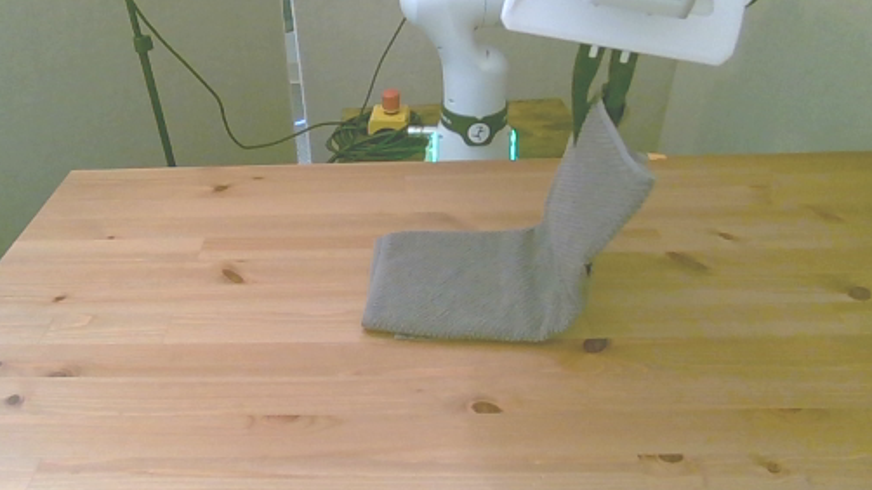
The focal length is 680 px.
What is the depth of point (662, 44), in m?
0.58
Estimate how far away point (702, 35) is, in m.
0.57
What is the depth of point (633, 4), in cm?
57.4
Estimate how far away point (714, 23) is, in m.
0.57
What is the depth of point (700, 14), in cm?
56.7
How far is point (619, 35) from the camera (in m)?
0.59
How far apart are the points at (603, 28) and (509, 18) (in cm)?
8.1
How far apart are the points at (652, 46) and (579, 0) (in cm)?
7.5
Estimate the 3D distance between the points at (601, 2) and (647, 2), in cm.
3.6
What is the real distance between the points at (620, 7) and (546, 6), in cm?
6.2
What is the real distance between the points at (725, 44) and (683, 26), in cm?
3.8
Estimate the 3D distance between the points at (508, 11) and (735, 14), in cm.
18.5
